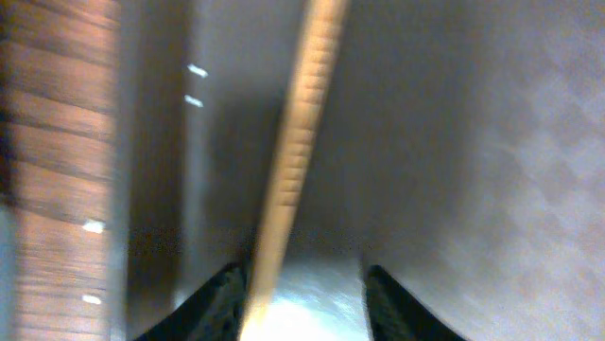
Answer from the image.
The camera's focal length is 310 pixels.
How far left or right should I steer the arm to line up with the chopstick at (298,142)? Left by 0.1 centimeters
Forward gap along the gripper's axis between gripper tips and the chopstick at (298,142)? 1.6 centimeters
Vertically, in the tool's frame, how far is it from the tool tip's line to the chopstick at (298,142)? Up by 3.9 centimeters
